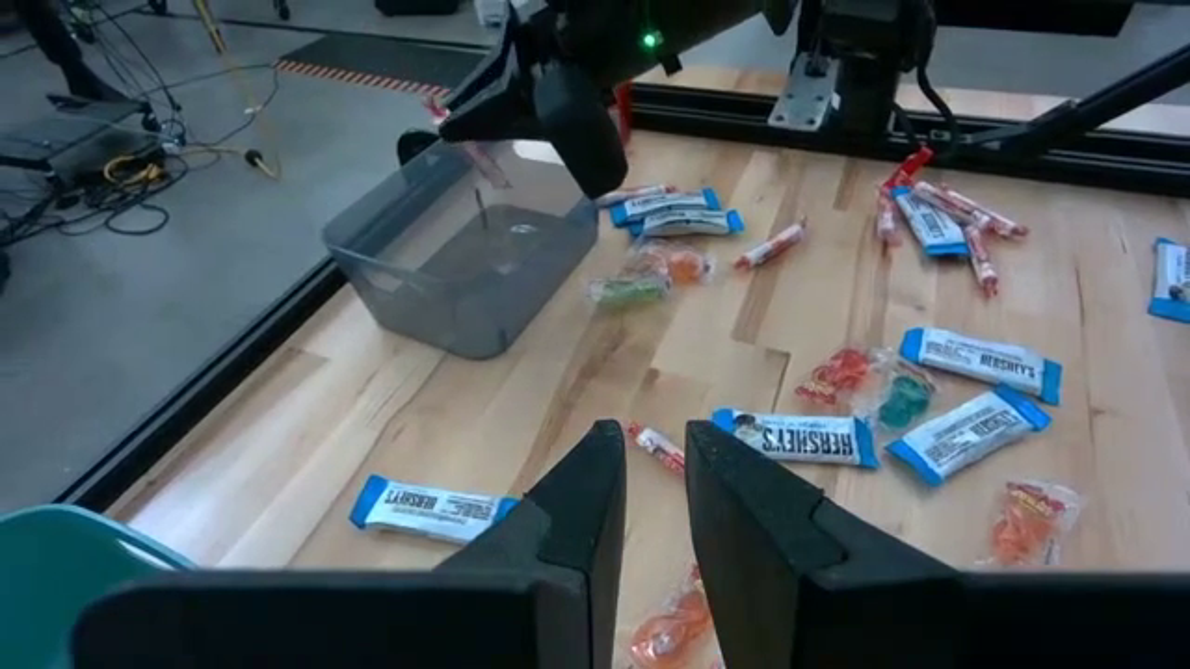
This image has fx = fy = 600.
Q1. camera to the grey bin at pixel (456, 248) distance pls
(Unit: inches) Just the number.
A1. 20.7

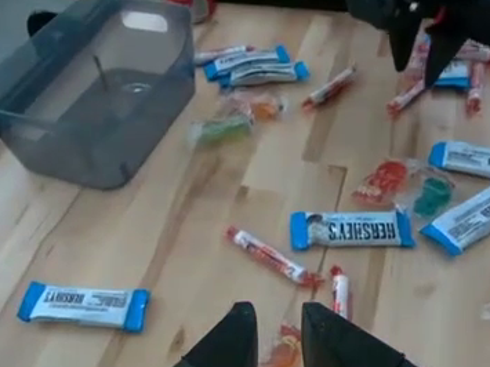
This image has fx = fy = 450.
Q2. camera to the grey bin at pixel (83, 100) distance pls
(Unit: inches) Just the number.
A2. 19.4

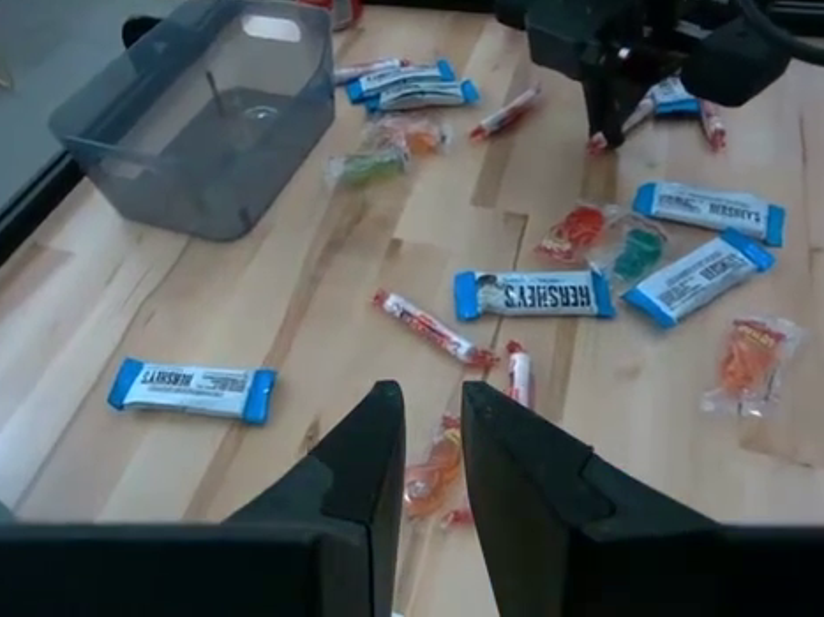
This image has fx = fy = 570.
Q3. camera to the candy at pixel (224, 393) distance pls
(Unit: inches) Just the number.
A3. 12.8

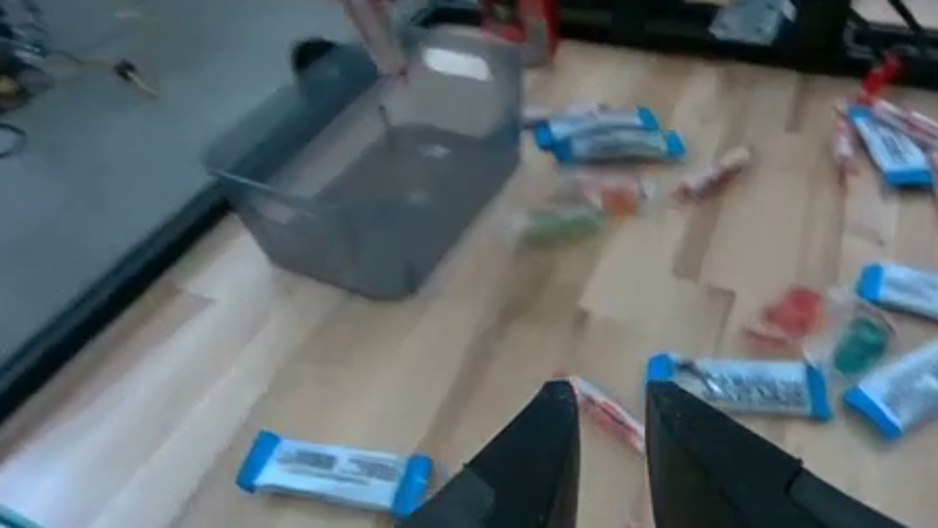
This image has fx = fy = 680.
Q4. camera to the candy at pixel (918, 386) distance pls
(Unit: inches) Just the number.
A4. 13.7

